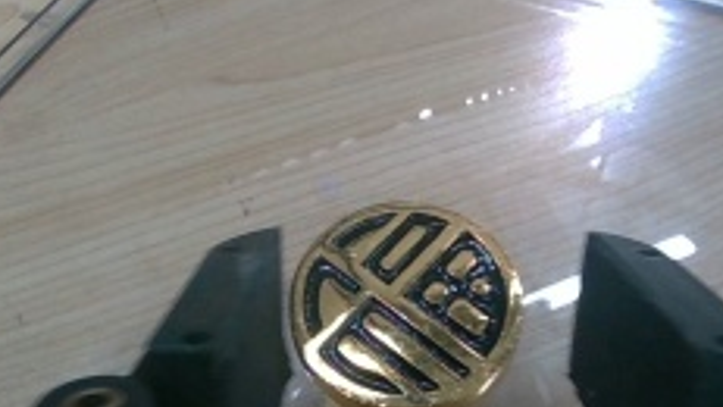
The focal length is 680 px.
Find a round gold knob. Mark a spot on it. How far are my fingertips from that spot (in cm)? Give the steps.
Where the fingertips would meet: at (427, 308), depth ≈ 11.4 cm
Round gold knob: at (408, 308), depth ≈ 9.6 cm
Forward = object depth - fingertip depth = 9.6 - 11.4 = -1.8 cm
Right of the fingertips ≈ -0.4 cm
Down from the fingertips ≈ -0.1 cm
Total distance = sqrt(forward^2 + right^2 + down^2) = sqrt((-1.8)^2 + (-0.4)^2 + (-0.1)^2) = 1.8 cm
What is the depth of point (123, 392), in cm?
7.0
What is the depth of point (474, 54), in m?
0.166
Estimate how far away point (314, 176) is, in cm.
14.9
